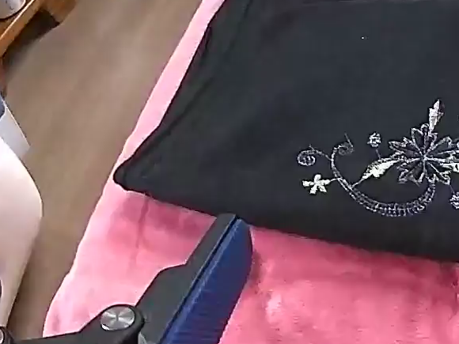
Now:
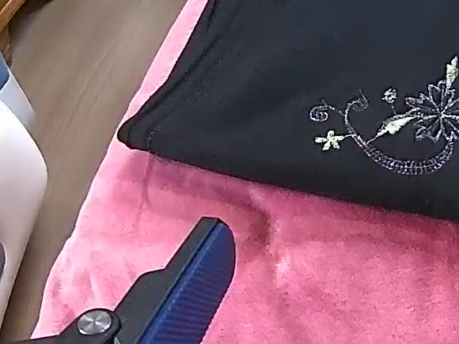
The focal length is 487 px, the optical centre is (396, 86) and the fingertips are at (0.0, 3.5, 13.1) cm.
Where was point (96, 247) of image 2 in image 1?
[94, 284]
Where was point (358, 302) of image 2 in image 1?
[347, 338]
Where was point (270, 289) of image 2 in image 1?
[263, 326]
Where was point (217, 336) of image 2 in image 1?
out of view
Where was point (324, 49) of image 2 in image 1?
[311, 94]
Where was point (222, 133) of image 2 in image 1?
[214, 175]
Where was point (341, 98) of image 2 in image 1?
[328, 142]
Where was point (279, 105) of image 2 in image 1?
[269, 149]
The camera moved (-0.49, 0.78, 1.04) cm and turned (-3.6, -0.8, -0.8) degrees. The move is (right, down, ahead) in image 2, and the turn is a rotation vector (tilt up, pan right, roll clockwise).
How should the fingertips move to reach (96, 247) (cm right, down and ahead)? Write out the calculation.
Match in image 1: (94, 284)
Lens distortion: too large to triangulate
Estimated depth ≈ 21.3 cm
Right of the camera ≈ -16.0 cm
Down from the camera ≈ 8.6 cm
From the fingertips = (right, down, depth) - fingertips = (-16.0, 8.6, 21.3) - (0.0, 3.5, 13.1) = (-16.0, 5.1, 8.2) cm
Between the fingers? no
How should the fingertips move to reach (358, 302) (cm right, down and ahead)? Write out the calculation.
Match in image 1: (347, 338)
Lens distortion: too large to triangulate
Estimated depth ≈ 20.3 cm
Right of the camera ≈ -1.7 cm
Down from the camera ≈ 9.7 cm
From the fingertips = (right, down, depth) - fingertips = (-1.7, 9.7, 20.3) - (0.0, 3.5, 13.1) = (-1.7, 6.2, 7.2) cm
Between the fingers? no
